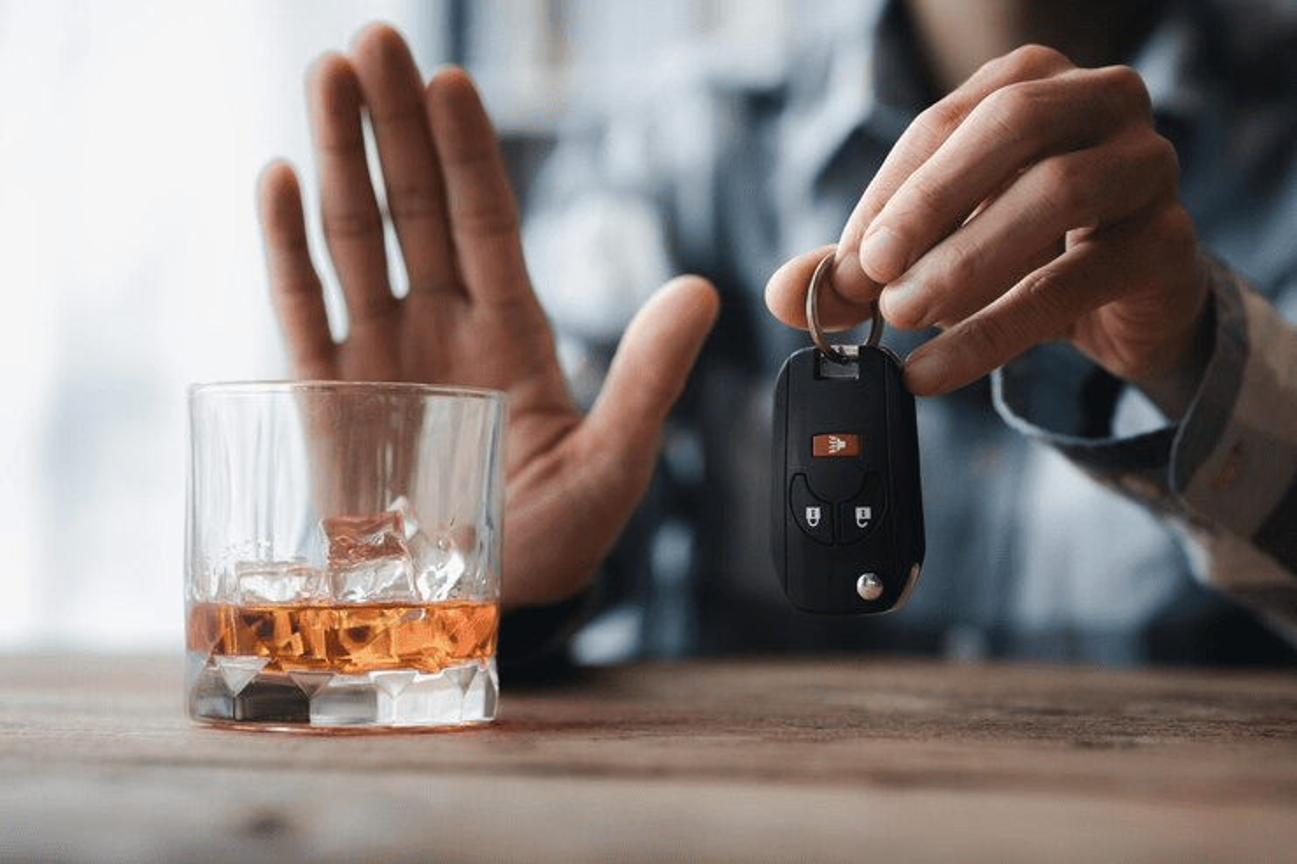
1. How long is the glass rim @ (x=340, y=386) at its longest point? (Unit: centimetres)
8cm
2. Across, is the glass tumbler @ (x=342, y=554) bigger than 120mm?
No
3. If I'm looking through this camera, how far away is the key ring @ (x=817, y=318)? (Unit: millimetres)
589mm
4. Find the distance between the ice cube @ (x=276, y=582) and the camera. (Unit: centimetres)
53cm
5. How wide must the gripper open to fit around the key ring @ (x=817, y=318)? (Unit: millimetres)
26mm
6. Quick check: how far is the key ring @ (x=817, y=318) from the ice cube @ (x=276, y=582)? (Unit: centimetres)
17cm
